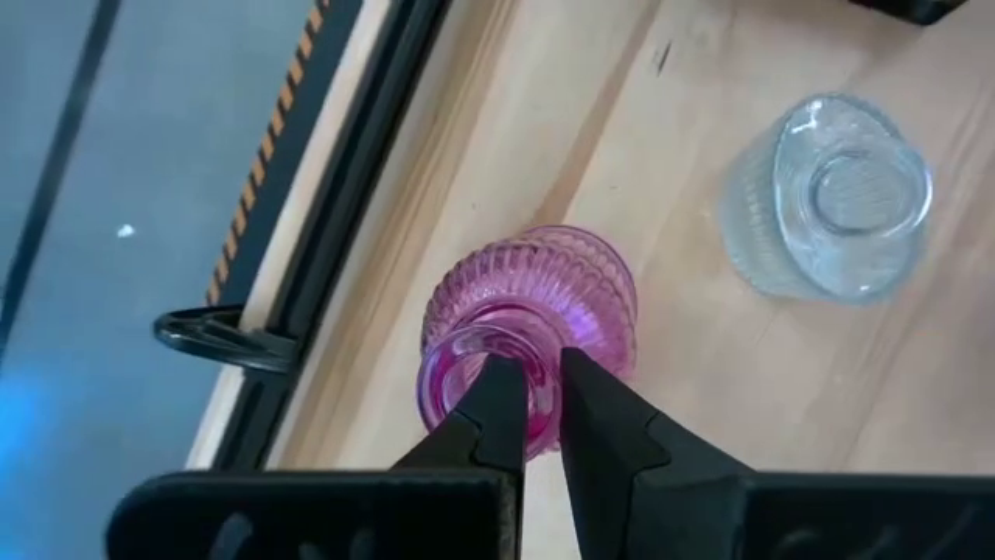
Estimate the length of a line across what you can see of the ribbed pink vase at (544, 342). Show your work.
Actual size ≈ 5.4 cm
Endpoints: (422, 342), (635, 342)
Apparent size = 635 - 422 = 213 px
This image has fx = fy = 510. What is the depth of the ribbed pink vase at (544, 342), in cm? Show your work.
Depth = focal length * actual size / apparent size = 510 * 5.4 / 213 = 12.9 cm
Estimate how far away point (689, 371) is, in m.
0.232
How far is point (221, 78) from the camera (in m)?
1.231
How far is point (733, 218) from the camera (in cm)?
22.4
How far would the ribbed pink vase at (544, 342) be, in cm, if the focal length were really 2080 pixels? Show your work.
Depth = focal length * actual size / apparent size = 2080 * 5.4 / 213 = 52.7 cm
